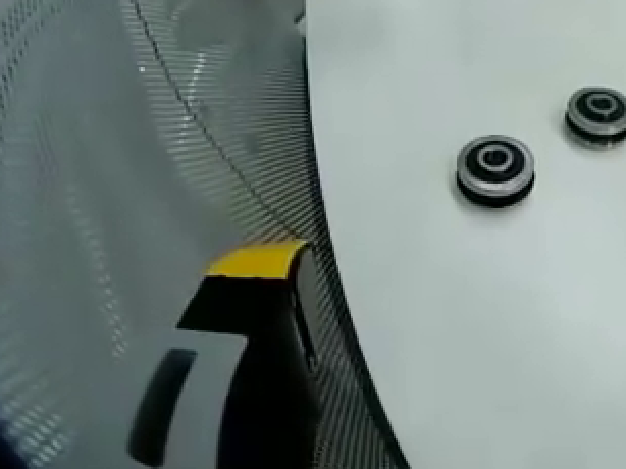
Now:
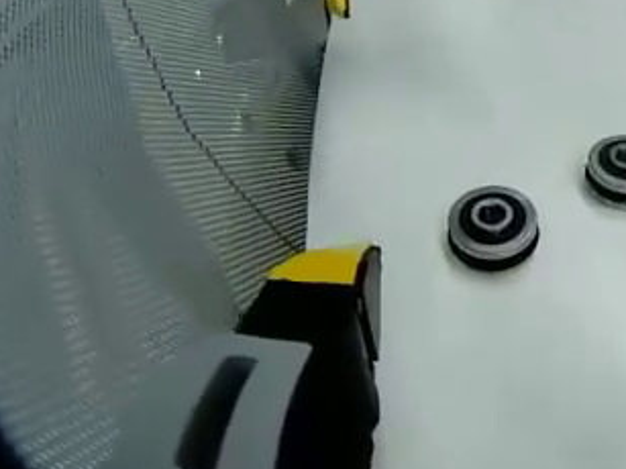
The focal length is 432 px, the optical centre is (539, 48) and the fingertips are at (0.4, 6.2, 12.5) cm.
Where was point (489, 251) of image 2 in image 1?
[494, 189]
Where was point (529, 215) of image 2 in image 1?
[526, 158]
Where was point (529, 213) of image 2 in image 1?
[526, 156]
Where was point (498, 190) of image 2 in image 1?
[498, 138]
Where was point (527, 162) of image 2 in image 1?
[510, 110]
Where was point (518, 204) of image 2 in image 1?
[517, 149]
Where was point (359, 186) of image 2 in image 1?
[362, 142]
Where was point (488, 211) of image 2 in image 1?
[491, 155]
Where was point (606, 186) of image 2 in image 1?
[584, 129]
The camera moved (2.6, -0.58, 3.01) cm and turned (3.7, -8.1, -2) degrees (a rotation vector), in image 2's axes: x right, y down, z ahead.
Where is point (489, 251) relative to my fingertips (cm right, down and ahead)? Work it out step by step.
Match in image 1: (494, 189)
Lens distortion: significant, but it mostly cancels in the depth
Without the rotation = (494, 189) rotated by (-3.7, 8.1, 2) degrees = (549, 219)
Parallax in x = 549 - 489 = 60 px
Pixels from centre = 549 - 539 = 10 px
Depth = (focal length * move right - pixels from centre * move ahead) / parallax = (432 * 2.6 - 10 * 3.01) / 60 = (1123.2 - 30.1) / 60 = 1093.1 / 60 = 18.2 cm
Right of the camera ≈ -2.3 cm
Down from the camera ≈ 9.4 cm
From the fingertips = (right, down, depth) - fingertips = (-2.3, 9.4, 18.2) - (0.4, 6.2, 12.5) = (-2.7, 3.2, 5.7) cm
Between the fingers? no
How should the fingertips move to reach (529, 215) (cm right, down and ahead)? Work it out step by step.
Match in image 1: (526, 158)
Lens distortion: small
Without the rotation = (526, 158) rotated by (-3.7, 8.1, 2) degrees = (583, 189)
Parallax in x = 583 - 529 = 54 px
Pixels from centre = 583 - 539 = 44 px
Depth = (focal length * move right - pixels from centre * move ahead) / parallax = (432 * 2.6 - 44 * 3.01) / 54 = (1123.2 - 132.44) / 54 = 990.76 / 54 = 18.3 cm
Right of the camera ≈ -0.5 cm
Down from the camera ≈ 7.5 cm
From the fingertips = (right, down, depth) - fingertips = (-0.5, 7.5, 18.3) - (0.4, 6.2, 12.5) = (-0.9, 1.3, 5.8) cm
Between the fingers? no
